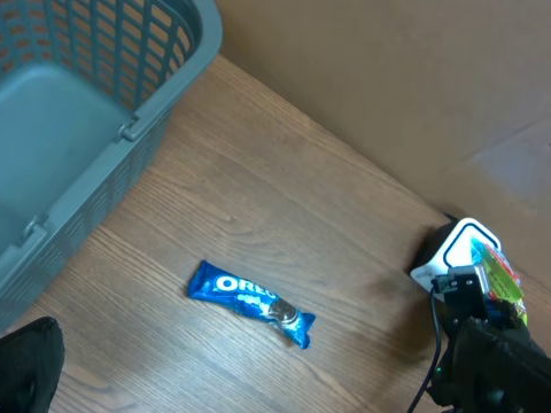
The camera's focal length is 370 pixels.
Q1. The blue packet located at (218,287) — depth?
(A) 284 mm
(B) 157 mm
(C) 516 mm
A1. C

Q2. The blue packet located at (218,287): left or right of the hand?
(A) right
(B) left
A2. B

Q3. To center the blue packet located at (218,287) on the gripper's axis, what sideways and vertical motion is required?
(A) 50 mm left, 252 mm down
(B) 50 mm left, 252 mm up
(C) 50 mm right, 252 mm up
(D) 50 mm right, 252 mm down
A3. A

